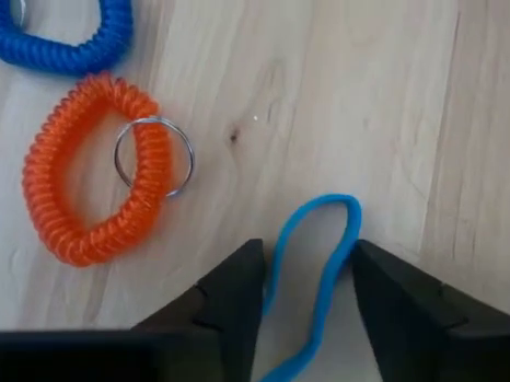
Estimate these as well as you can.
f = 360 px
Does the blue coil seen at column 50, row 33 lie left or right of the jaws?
Left, judging by the image.
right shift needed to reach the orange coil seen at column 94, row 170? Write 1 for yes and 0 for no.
0
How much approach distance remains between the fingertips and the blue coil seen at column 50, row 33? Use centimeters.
1.2 cm ahead.
